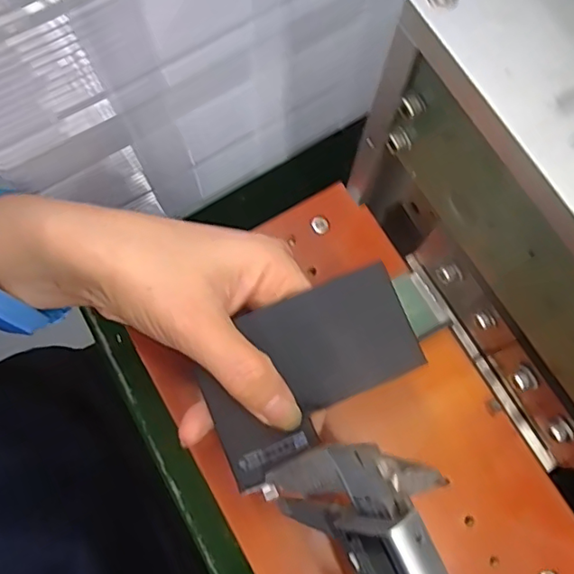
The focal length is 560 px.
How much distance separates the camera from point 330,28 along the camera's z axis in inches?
11.98

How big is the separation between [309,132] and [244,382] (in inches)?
9.77

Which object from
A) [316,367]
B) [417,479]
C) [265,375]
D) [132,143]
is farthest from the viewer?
[132,143]

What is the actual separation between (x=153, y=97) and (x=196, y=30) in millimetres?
41

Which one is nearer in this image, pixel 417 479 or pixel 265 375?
pixel 417 479

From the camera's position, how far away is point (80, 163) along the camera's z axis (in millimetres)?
287

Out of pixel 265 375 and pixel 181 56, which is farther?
pixel 181 56

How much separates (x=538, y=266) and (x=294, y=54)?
0.192m

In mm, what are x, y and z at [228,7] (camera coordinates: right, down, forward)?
(-26, -124, 246)

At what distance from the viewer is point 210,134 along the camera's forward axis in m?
0.334

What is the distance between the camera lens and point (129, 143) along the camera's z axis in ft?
0.967

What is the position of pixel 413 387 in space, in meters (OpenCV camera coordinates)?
(0.062, 0.049, 0.271)

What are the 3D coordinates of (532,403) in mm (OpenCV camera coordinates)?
(106, 51, 241)

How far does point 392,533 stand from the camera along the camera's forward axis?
16.2 centimetres

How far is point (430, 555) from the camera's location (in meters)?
0.167

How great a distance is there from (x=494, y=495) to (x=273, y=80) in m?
0.249

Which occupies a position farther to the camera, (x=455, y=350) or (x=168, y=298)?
(x=455, y=350)

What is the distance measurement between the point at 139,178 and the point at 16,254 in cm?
11.0

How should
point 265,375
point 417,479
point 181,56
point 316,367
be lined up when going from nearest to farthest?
point 417,479
point 265,375
point 316,367
point 181,56

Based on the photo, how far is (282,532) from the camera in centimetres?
28.9

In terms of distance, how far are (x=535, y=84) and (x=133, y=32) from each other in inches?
6.25

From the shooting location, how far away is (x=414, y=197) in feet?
0.877

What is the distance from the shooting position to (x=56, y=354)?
1.870ft
